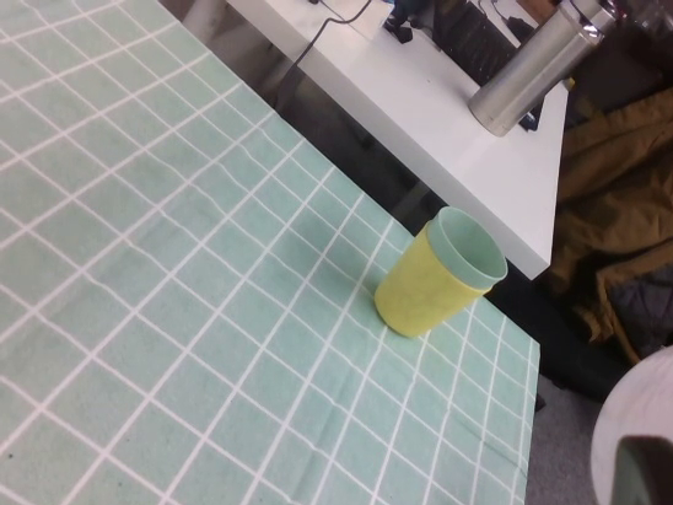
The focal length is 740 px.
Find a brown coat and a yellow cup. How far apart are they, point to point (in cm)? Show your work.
Brown coat: pixel (658, 175), depth: about 165.8 cm
Yellow cup: pixel (419, 294), depth: about 60.6 cm
Offset in the image plane: about 62.4 cm
Depth offset = 165.8 - 60.6 = 105.2 cm
Total distance = sqrt(offset in the image plane^2 + depth offset^2) = sqrt(62.4^2 + 105.2^2) = 122.3 cm
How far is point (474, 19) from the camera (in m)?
1.46
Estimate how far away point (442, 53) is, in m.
1.25
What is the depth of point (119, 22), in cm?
65.4
